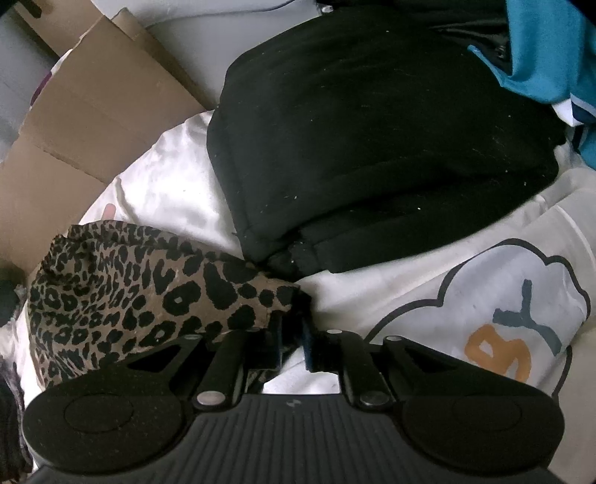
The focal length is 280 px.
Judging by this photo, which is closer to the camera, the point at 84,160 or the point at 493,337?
the point at 493,337

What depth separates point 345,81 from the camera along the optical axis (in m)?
0.183

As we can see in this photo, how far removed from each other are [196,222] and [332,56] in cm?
19.3

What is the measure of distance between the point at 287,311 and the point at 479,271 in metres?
0.105

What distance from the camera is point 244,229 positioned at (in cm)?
19.1

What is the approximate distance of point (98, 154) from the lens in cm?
32.9

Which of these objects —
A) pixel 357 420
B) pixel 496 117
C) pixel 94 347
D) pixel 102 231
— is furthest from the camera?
pixel 102 231

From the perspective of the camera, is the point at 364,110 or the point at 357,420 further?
the point at 364,110

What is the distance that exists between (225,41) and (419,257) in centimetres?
34.9

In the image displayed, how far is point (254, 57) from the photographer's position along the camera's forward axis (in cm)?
26.4

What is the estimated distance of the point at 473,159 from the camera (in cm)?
13.1

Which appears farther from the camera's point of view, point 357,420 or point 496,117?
point 496,117

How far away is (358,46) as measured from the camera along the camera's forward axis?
200 millimetres

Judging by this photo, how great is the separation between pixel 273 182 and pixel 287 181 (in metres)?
0.012

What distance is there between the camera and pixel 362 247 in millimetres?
146

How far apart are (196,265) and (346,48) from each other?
230mm

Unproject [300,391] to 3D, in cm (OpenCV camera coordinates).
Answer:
(0.2, 7.5, 13.8)

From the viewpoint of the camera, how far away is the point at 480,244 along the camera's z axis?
0.126 meters

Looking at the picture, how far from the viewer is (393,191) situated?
14.2 cm

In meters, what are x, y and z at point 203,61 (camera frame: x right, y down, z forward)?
(-0.127, -0.259, 0.290)

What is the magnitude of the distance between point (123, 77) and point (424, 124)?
0.343 metres

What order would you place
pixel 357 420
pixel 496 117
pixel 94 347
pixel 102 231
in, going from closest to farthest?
pixel 357 420 < pixel 496 117 < pixel 94 347 < pixel 102 231

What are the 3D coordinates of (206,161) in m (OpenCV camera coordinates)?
(-0.091, -0.093, 0.256)
